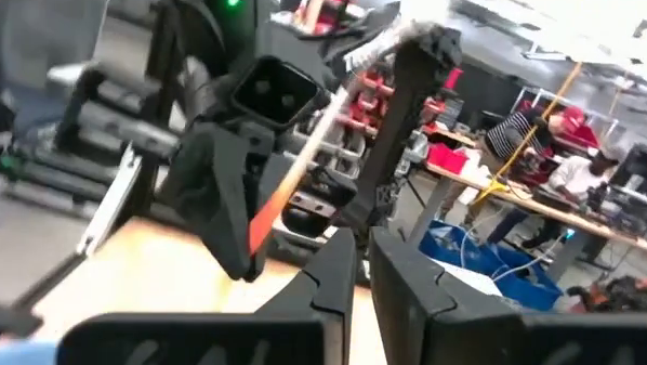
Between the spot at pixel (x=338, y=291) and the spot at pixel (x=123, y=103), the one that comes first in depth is the spot at pixel (x=338, y=291).
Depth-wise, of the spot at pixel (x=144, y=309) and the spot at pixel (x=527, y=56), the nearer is the spot at pixel (x=144, y=309).
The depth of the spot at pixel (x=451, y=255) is 2.58 metres.
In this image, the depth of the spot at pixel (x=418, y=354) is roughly 0.06 metres.
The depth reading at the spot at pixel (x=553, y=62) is 4.32 metres.
